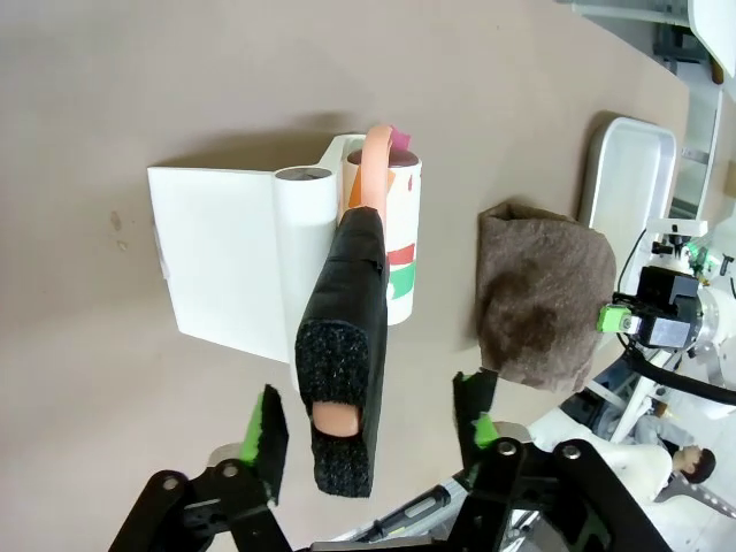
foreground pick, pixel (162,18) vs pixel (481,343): pixel (162,18)
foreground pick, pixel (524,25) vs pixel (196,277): pixel (196,277)
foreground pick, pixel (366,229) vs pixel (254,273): pixel (366,229)
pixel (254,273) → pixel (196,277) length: 4.3 centimeters
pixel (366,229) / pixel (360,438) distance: 8.0 centimeters
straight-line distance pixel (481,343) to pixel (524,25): 31.0 centimeters
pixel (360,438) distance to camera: 12.0 centimeters
